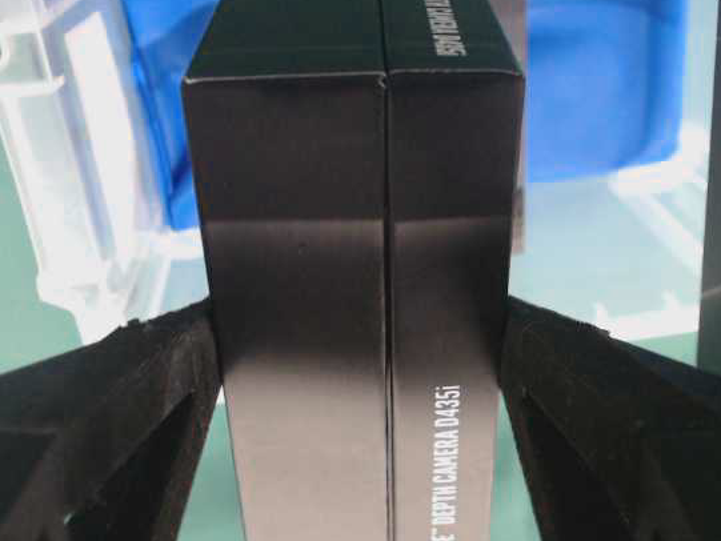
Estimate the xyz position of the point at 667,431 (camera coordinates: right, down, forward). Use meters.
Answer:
(0.034, 0.018, 0.094)

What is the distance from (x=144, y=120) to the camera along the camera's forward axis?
0.399 metres

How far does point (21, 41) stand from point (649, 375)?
0.754ft

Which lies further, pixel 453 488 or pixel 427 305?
pixel 453 488

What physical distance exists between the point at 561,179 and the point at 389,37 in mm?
361

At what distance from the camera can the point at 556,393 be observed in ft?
0.420

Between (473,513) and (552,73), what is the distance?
33.1cm

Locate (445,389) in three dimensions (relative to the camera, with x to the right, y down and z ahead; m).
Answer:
(0.016, 0.022, 0.159)

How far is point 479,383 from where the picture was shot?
0.158 m

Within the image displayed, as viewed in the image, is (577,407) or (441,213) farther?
(441,213)

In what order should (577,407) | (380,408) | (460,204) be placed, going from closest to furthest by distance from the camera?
(577,407) < (460,204) < (380,408)

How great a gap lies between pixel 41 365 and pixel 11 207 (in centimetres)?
36.9

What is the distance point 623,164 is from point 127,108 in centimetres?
27.5

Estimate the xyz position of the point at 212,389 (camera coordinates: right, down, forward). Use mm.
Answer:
(-27, 22, 155)

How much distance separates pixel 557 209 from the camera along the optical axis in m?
0.488

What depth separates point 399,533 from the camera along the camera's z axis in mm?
176

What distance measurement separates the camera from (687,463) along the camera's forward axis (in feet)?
0.294

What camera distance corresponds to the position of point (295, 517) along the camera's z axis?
173mm

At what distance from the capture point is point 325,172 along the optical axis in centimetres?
13.5

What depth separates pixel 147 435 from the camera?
12.0 centimetres

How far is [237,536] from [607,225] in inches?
12.30

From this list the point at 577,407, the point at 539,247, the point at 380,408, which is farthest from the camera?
the point at 539,247

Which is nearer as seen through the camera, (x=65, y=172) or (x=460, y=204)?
(x=460, y=204)
